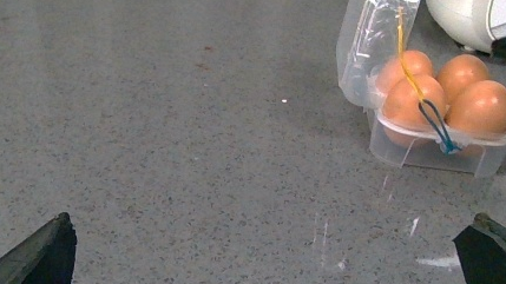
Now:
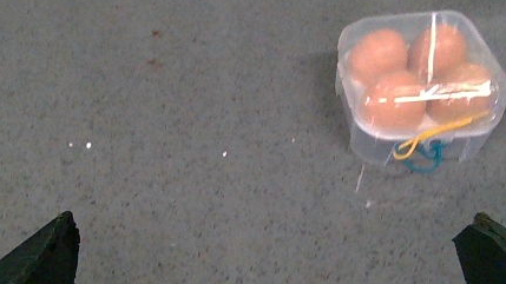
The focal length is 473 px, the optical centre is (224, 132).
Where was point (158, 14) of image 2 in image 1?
[213, 37]
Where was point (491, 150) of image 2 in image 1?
out of view
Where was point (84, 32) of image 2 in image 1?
[146, 38]
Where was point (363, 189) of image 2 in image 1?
[377, 180]
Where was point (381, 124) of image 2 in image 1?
[401, 119]
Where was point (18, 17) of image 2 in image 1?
[92, 21]
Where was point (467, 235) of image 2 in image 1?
on the gripper
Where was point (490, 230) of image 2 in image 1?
on the gripper
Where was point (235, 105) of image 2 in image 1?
[267, 104]
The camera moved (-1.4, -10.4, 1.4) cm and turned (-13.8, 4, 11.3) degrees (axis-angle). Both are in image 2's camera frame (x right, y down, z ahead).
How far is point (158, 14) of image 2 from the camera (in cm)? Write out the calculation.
Same point in image 1: (213, 37)
Lens distortion: small
Corrected for the turn = (213, 37) rotated by (13.8, -4, -11.3) degrees = (146, -82)
Parallax in y = -82 − 14 = -96 px
Pixels from centre = -82 − 132 = -214 px
Depth = (focal length × move down − pixels from centre × move ahead) / parallax = (473 × (-10.4) − (-214) × 1.4) / (-96) = (-4919.2 − (-299.6)) / (-96) = -4619.6 / (-96) = 48.1 cm
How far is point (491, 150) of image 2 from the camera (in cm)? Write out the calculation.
Same point in image 1: out of view, so can't triangulate
Estimated depth ≈ 33.5 cm
